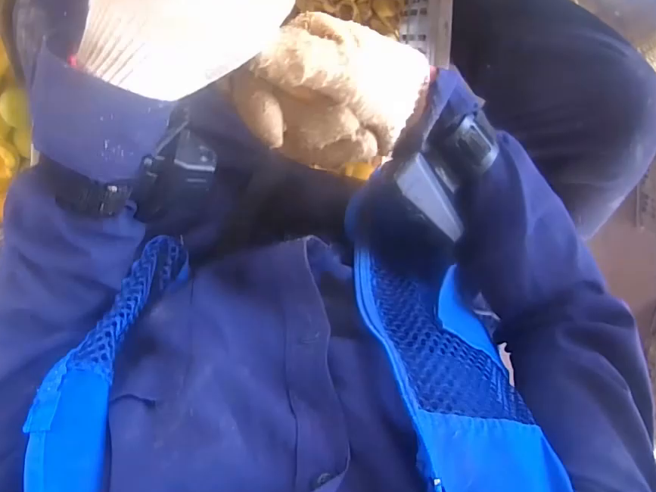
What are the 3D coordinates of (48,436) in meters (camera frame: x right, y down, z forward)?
(-0.126, 0.097, 0.182)

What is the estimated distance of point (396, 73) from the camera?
0.279m

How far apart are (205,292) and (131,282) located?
0.055 metres

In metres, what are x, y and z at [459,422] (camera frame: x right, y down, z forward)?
(0.072, 0.089, 0.223)

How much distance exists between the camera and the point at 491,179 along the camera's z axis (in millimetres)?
315

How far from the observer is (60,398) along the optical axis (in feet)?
0.663

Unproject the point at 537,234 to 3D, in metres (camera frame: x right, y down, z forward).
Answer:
(0.153, -0.004, 0.312)

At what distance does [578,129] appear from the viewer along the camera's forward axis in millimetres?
368

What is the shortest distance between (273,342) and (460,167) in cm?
17.1

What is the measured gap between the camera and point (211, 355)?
0.244m

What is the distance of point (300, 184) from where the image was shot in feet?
1.328

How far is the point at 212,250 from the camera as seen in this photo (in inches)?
14.63

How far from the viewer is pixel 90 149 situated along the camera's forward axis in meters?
0.208

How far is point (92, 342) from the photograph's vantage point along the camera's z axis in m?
0.242
